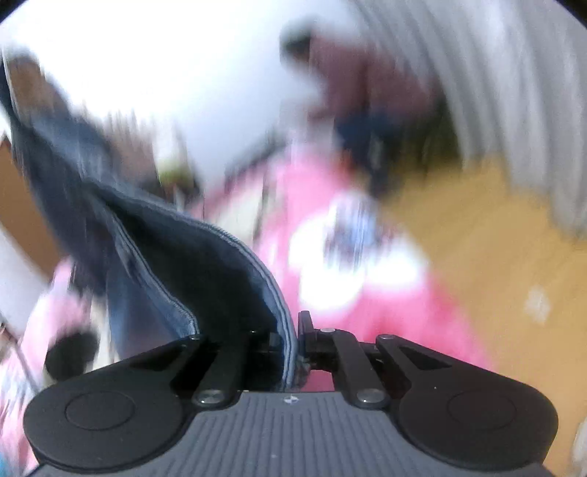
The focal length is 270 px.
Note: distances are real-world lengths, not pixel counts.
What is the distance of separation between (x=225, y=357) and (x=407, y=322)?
26.8cm

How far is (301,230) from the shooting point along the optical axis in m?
0.537

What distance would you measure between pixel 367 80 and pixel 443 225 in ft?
2.223

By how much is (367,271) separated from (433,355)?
0.994 ft

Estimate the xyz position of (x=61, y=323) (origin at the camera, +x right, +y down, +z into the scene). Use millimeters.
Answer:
(-866, 277, 728)

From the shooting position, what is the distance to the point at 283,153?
929 mm

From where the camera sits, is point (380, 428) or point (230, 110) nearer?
point (380, 428)

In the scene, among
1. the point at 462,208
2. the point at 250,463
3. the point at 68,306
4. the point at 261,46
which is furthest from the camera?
the point at 261,46

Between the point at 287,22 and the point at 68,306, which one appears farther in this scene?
the point at 287,22

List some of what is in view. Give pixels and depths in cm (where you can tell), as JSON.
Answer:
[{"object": "denim garment", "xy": [206, 264]}, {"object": "pink bed", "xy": [385, 316], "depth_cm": 30.6}]

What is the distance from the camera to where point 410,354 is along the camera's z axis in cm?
7.8

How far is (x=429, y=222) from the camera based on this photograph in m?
1.090

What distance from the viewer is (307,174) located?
2.440 feet

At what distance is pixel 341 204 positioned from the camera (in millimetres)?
539

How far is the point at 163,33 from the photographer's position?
3.864 feet

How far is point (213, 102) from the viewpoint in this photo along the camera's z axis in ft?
4.820

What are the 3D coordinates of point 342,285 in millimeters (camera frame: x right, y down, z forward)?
(71, 49, 375)

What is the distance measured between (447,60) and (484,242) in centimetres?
85.1
